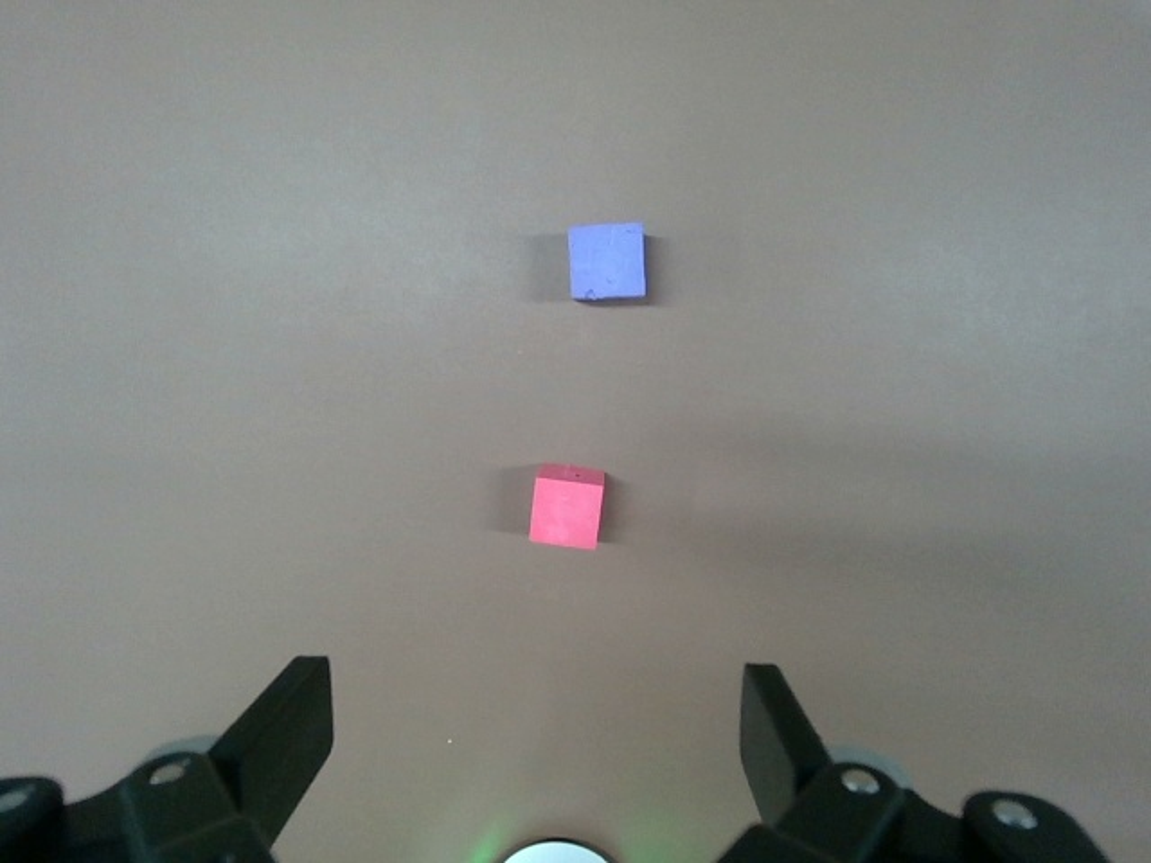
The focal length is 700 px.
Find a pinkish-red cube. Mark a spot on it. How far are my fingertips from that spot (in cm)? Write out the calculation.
Where the fingertips would meet: at (537, 702), depth ≈ 16.4 cm
Pinkish-red cube: at (567, 506), depth ≈ 61.2 cm
Forward = object depth − fingertip depth = 61.2 − 16.4 = 44.8 cm
Right of the fingertips ≈ -0.2 cm
Down from the fingertips ≈ -0.4 cm
Straight-line distance = √(forward² + right² + down²) = √(44.8² + (-0.2)² + (-0.4)²) = 44.8 cm
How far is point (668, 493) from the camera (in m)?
0.67
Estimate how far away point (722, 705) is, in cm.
69.7
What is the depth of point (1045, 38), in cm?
59.0
